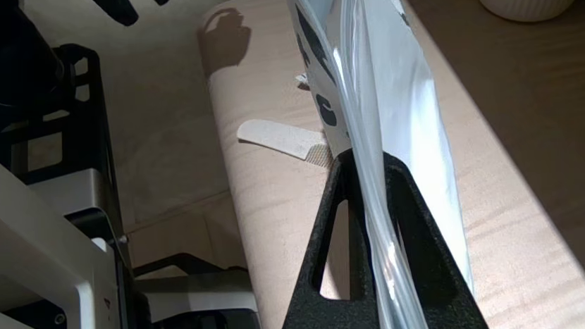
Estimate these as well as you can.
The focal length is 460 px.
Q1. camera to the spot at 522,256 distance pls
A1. Close to 28.2cm.

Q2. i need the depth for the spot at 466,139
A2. 33.8cm from the camera.

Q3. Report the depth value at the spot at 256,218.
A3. It's about 33.7cm away.

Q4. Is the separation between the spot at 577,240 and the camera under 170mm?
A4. no

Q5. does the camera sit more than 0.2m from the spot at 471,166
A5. yes

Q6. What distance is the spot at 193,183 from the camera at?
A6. Estimated at 129.5cm.

